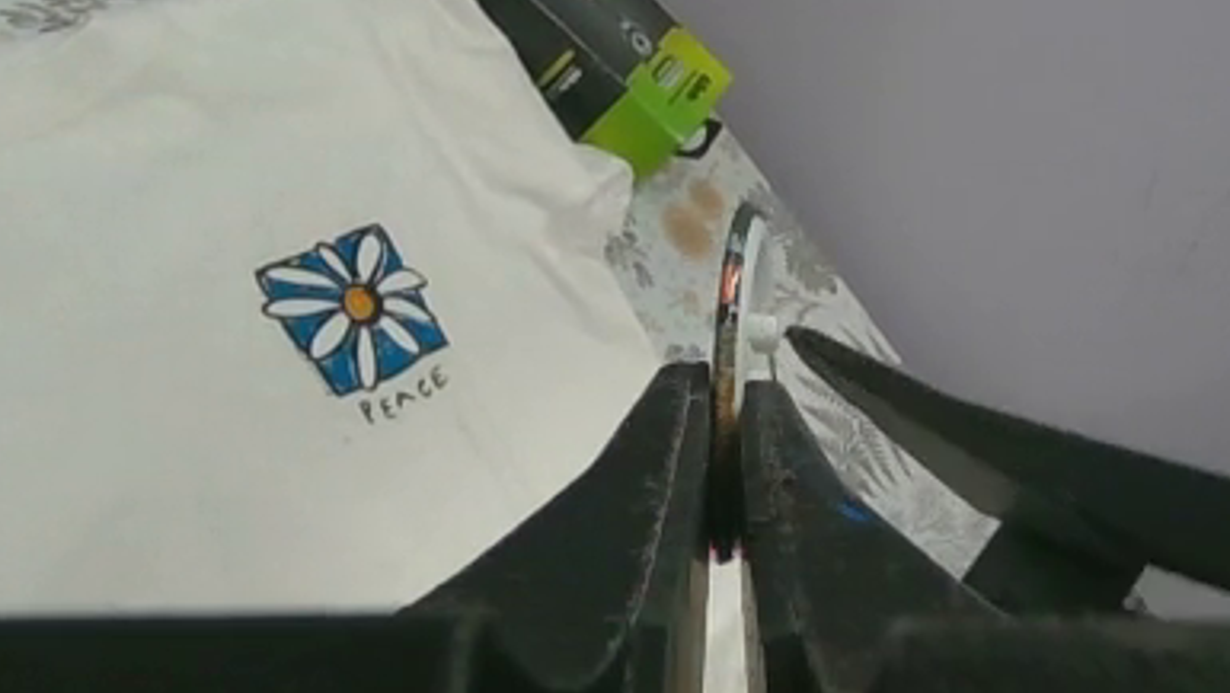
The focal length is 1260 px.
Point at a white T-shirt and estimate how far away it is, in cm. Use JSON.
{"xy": [202, 301], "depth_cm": 51.3}
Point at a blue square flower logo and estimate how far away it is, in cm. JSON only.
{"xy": [346, 295], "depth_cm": 56.4}
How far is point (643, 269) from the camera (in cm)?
71.9
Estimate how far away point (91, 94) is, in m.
0.516
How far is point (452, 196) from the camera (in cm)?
64.0
